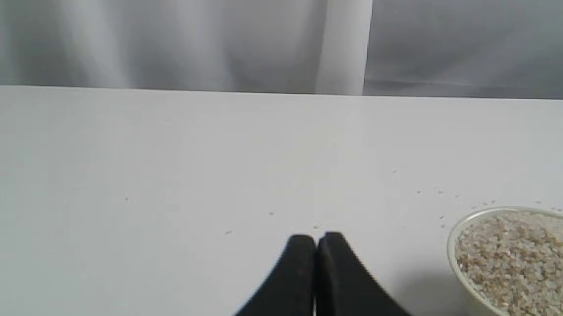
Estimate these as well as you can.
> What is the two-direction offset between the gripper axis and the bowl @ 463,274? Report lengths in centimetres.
right: 9.5; down: 10.6
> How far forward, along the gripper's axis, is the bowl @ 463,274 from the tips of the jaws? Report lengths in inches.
6.5
